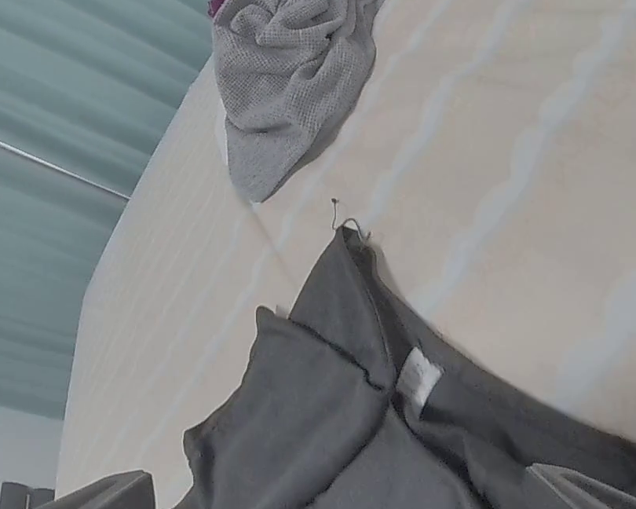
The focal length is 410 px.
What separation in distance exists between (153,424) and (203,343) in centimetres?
13.3

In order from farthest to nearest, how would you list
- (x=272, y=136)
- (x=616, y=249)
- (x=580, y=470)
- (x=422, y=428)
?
(x=272, y=136), (x=422, y=428), (x=616, y=249), (x=580, y=470)

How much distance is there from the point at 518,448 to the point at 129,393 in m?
0.53

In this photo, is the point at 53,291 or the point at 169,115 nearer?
the point at 169,115

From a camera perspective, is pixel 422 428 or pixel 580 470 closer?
pixel 580 470

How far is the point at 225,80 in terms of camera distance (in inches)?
13.06

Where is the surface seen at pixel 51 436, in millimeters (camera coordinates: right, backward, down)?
(-1633, -2070, 1082)

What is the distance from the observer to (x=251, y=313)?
31.6 centimetres

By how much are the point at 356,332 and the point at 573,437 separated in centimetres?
10.9

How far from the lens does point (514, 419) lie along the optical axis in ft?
0.42

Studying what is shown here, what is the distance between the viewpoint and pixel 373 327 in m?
0.18

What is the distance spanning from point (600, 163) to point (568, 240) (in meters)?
0.04

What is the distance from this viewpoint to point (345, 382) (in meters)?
0.19

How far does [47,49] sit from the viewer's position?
1.20 metres

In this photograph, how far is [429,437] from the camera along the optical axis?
0.14 metres

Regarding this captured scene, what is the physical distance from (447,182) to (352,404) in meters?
0.12

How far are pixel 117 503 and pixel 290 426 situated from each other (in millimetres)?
146

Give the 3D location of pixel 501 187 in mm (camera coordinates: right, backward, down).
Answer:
(84, -176, -31)

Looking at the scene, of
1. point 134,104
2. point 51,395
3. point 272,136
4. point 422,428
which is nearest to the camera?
point 422,428

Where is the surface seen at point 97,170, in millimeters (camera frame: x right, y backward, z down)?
(-882, -1506, -344)

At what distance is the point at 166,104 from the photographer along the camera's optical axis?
1.46m

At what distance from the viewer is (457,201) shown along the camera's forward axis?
194 mm

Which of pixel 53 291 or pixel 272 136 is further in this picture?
pixel 53 291
